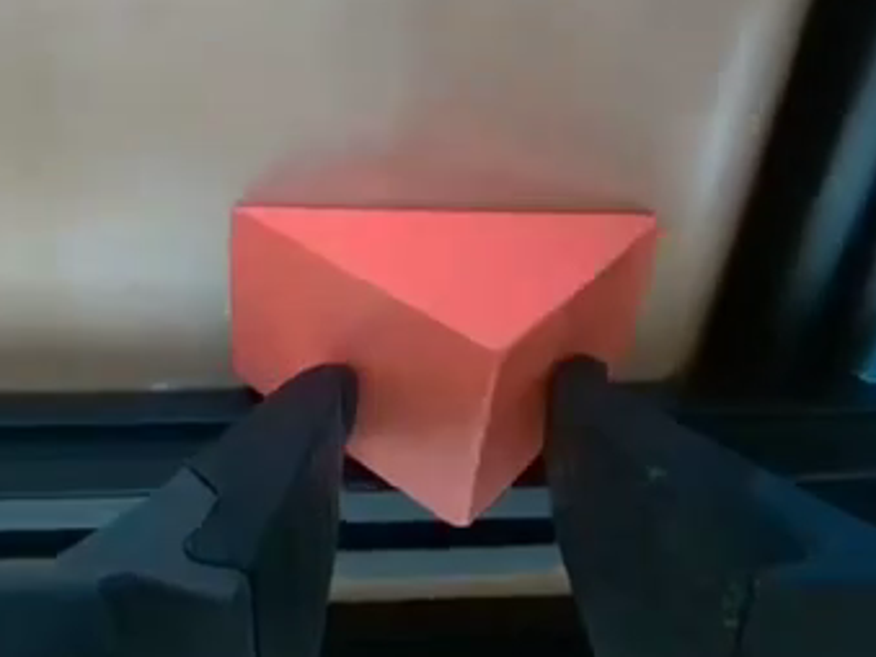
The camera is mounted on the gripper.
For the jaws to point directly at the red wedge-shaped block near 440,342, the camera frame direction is up.
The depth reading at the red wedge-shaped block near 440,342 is 3.8 inches.
